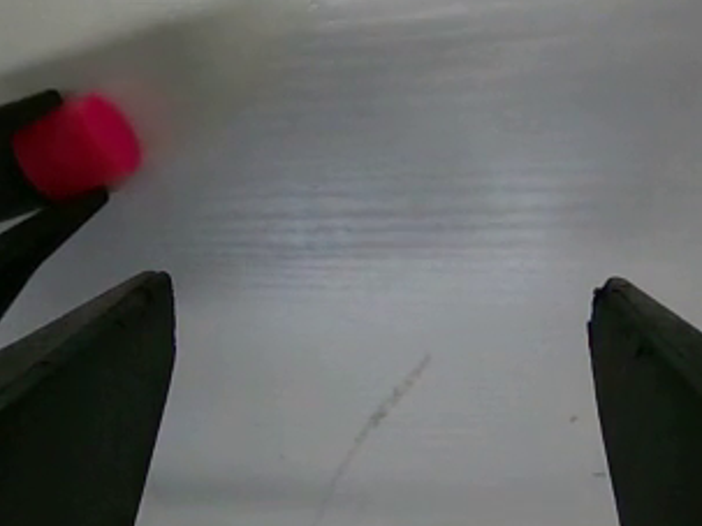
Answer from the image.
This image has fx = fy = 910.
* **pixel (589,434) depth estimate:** 10.6 in
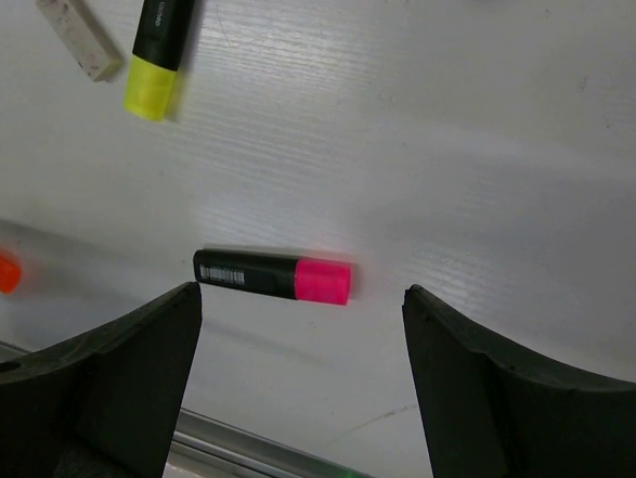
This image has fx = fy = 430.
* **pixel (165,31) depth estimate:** 9.0 in
